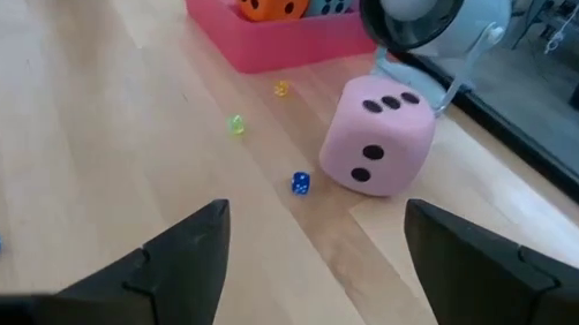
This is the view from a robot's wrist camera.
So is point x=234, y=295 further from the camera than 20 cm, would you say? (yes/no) yes
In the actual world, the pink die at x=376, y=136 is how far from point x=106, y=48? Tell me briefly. Close to 31.8 cm.
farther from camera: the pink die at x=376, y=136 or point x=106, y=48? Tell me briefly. Point x=106, y=48 is deeper.
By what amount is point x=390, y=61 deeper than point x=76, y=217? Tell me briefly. 24.9 cm more distance.
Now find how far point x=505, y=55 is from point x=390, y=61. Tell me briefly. Around 267.8 cm.
